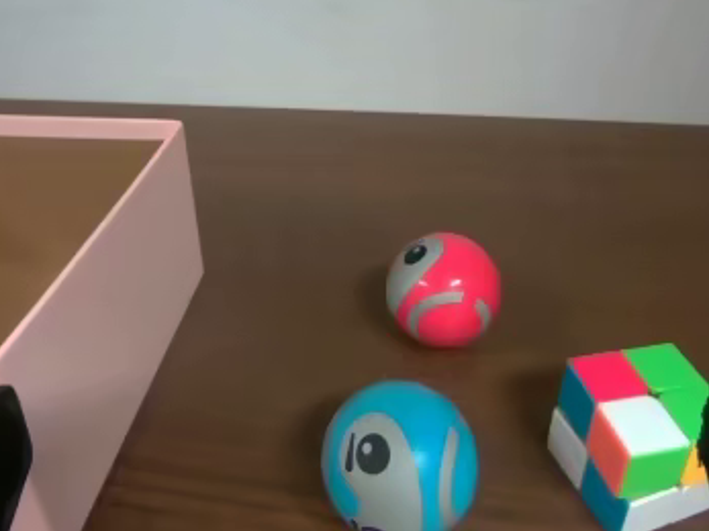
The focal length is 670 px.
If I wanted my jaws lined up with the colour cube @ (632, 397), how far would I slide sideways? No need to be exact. In the left-right direction, the colour cube @ (632, 397) is displaced from the claw by 0.11 metres right.
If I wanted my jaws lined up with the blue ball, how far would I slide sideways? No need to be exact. In the left-right direction, the blue ball is displaced from the claw by 0.02 metres right.
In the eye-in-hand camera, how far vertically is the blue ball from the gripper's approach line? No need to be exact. The up/down move of the end effector in its own frame that lines it up with the blue ball is 0.11 metres down.
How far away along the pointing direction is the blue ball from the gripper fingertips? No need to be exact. Looking down the gripper's axis, the fingertips are behind the blue ball by 0.10 metres.
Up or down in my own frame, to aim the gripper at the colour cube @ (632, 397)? To aim directly at the colour cube @ (632, 397), the end effector must shift, in its own frame, down.
